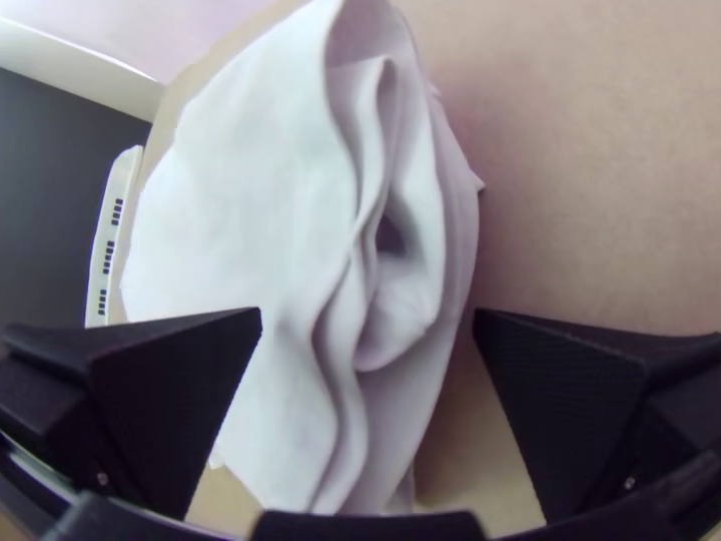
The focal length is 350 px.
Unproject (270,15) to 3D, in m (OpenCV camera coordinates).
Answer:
(-0.100, -0.269, 0.285)

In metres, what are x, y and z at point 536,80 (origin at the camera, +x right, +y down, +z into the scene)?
(0.075, -0.079, 0.116)

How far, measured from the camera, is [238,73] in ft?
0.35

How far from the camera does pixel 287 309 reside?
0.10m

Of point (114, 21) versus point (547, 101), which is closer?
point (547, 101)

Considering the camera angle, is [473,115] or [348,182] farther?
[473,115]

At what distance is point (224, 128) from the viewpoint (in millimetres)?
114

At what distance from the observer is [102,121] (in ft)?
3.53

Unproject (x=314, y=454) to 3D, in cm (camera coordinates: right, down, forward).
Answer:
(-1.5, 6.1, 10.1)

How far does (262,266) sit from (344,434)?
61mm

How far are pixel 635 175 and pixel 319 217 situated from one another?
111 mm

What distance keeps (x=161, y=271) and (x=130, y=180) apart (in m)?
0.51

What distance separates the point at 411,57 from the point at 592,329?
8.8 centimetres

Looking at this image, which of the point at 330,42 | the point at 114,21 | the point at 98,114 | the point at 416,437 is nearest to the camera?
the point at 330,42

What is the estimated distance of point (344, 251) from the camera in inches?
3.51

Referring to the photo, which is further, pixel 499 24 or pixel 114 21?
pixel 114 21

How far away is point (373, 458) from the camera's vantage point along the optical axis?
3.99 inches

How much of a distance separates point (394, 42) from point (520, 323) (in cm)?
8.8

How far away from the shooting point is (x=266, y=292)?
11.4 centimetres

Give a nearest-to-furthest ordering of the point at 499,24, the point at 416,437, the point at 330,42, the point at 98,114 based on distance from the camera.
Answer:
the point at 330,42, the point at 416,437, the point at 499,24, the point at 98,114

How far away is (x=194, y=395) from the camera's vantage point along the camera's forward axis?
0.07 meters

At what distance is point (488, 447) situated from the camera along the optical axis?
0.12 m

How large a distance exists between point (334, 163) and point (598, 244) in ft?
0.30
